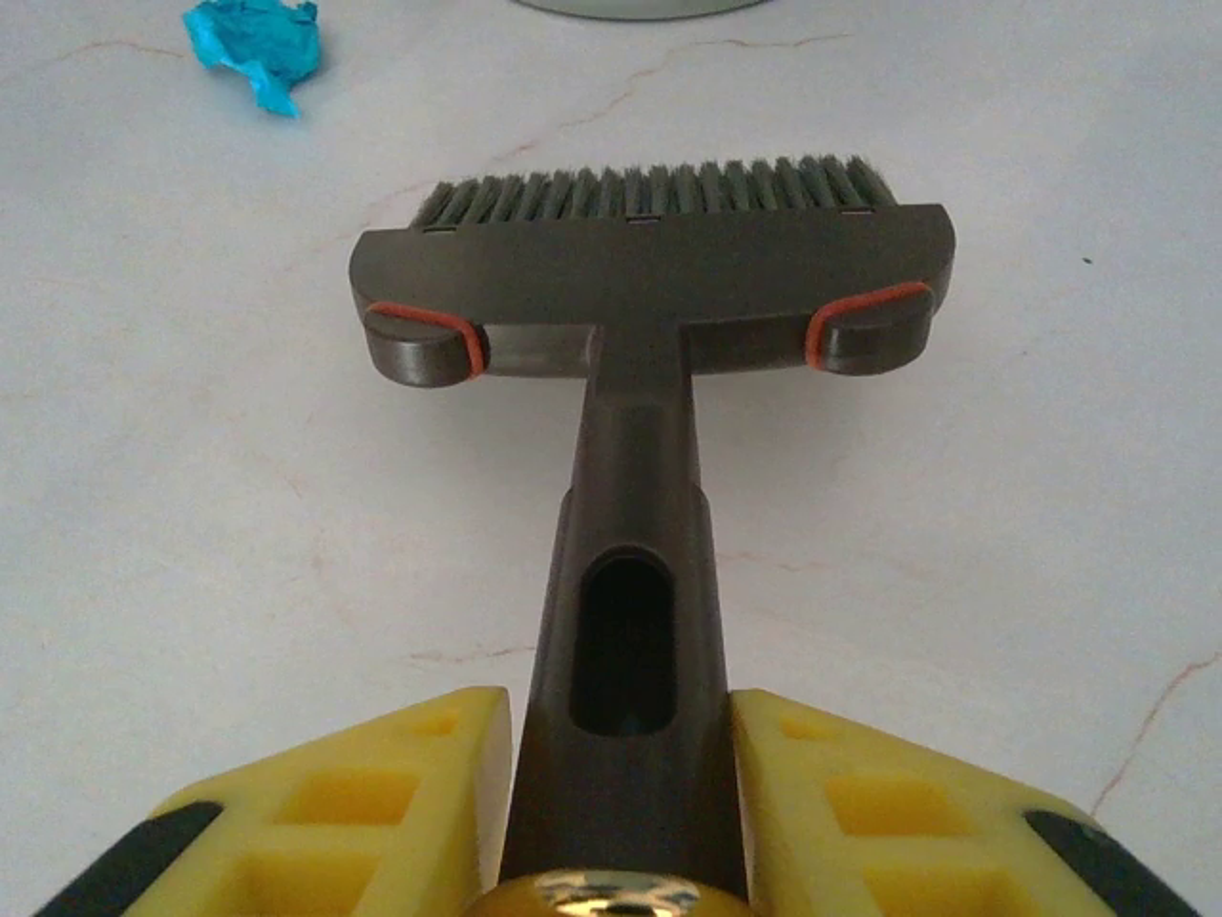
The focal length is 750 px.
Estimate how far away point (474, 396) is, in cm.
22.4
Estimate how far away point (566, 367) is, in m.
0.159
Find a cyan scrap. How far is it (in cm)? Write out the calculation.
Pixel: (256, 44)
Endpoints: (197, 59), (319, 59)
Apparent size = 319 − 197 = 122 px
Actual size ≈ 4.7 cm
Depth = focal length × actual size / apparent size = 750 × 4.7 / 122 = 28.9 cm
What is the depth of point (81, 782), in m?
0.180
